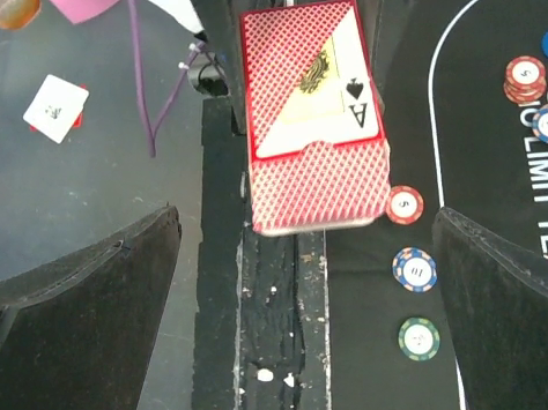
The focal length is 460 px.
<question>If the photo were cut along a vertical line running between the red-backed card at column 319, row 149 and the red-white chip at column 406, row 201, which piece would hold the red-white chip at column 406, row 201, the right or left one?
(a) left (b) right</question>
<answer>(b)</answer>
<question>If the image were rotated 90 degrees counterclockwise, would the red-white chip at column 406, row 201 be below or above the red-backed card at column 319, row 149?
(a) above (b) below</question>
<answer>(a)</answer>
<question>Applying a synthetic depth-of-field filter focused right near the lens, which would lose more detail, the red-backed card at column 319, row 149 or the red-white chip at column 406, row 201?
(a) the red-backed card (b) the red-white chip</question>
<answer>(b)</answer>
<question>Does reaching the red-white chip at column 406, row 201 with the camera take a longer move than reaching the red-backed card at column 319, row 149?
(a) no (b) yes</question>
<answer>(b)</answer>
